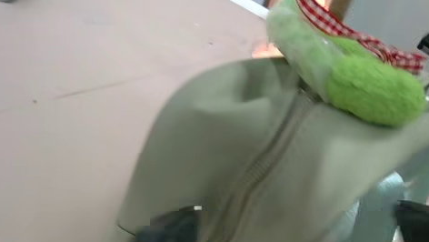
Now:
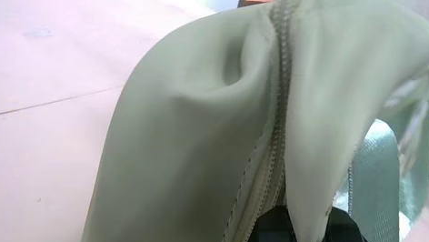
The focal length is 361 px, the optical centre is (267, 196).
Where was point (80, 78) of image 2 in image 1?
[129, 64]
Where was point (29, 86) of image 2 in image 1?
[89, 70]
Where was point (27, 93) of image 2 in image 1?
[88, 76]
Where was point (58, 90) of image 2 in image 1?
[112, 74]
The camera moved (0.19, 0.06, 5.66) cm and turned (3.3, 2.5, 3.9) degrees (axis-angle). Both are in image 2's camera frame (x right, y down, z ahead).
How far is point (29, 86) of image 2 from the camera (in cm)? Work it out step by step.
In image 1: (89, 70)
Lens distortion: too large to triangulate
Estimated depth ≈ 33.1 cm
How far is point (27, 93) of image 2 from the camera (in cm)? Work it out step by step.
In image 1: (88, 76)
Lens distortion: too large to triangulate
Estimated depth ≈ 32.2 cm
